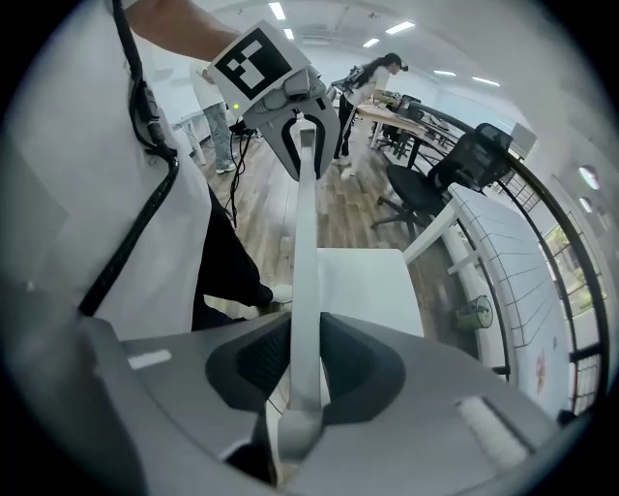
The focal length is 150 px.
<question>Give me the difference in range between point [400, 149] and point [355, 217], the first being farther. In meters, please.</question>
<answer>0.58</answer>
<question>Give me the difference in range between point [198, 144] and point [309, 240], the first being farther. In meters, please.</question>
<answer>1.48</answer>
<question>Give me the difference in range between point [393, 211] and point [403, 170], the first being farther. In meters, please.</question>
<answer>0.36</answer>
